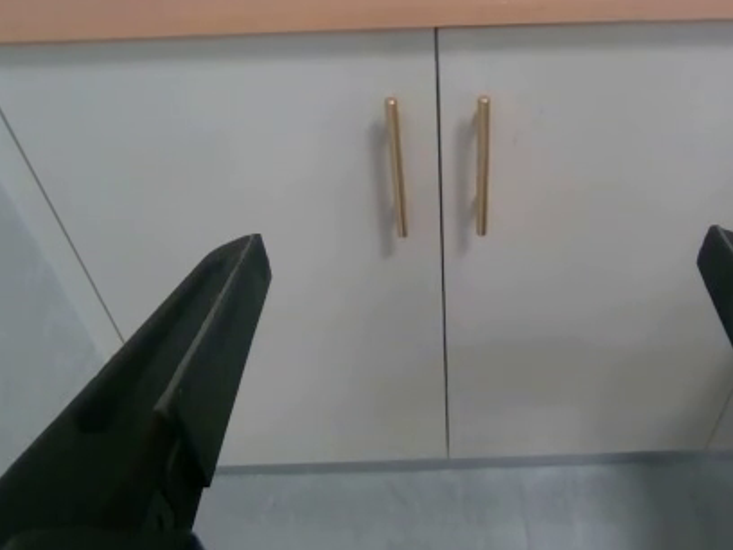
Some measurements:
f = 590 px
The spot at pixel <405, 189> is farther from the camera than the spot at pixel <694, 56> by 12 cm.
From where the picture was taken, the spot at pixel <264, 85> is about 54 cm away.
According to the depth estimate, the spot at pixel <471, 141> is 55 cm from the camera.
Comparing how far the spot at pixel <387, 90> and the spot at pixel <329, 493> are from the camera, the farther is the spot at pixel <329, 493>.
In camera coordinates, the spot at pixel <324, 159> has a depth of 58 cm.
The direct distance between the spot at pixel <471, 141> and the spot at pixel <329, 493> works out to 70 cm.
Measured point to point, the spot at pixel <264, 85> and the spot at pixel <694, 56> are 38 cm apart.
